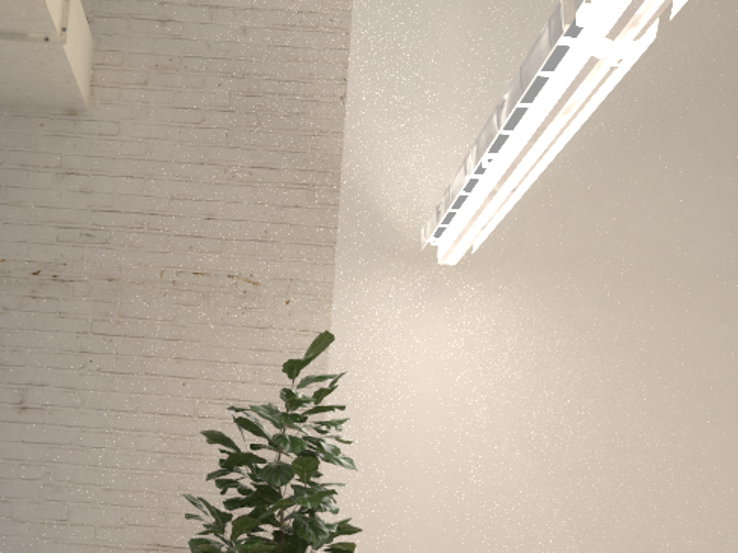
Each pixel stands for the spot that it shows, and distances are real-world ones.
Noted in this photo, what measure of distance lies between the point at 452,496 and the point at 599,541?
62 cm

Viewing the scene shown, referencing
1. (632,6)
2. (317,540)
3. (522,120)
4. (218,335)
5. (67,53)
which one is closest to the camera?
(632,6)

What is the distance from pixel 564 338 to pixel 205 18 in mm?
2013

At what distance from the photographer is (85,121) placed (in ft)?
18.3

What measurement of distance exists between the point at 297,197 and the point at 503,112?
2091 millimetres

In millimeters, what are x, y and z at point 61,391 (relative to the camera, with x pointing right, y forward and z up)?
(-1254, 5383, -468)

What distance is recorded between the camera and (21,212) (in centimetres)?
550

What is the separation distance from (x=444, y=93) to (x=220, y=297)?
1.28 m

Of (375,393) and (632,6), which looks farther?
(375,393)

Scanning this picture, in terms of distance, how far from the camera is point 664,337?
222 inches

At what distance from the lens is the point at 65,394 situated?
5382mm

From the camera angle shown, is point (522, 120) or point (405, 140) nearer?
point (522, 120)

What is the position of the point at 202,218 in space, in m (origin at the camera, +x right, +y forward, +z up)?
(-0.69, 5.56, 0.24)

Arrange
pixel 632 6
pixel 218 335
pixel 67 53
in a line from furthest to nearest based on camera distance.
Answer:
pixel 218 335 > pixel 67 53 > pixel 632 6

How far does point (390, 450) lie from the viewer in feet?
17.9

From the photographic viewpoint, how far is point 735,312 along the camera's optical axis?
5.69 metres

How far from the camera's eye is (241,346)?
5.48 m

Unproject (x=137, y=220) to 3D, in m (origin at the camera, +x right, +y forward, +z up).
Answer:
(-0.96, 5.54, 0.23)

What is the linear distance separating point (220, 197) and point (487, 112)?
3.86 ft

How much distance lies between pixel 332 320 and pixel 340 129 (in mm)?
809

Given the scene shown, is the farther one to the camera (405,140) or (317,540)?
(405,140)

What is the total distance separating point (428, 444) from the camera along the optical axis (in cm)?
548

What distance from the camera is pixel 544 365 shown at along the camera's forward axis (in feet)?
18.3
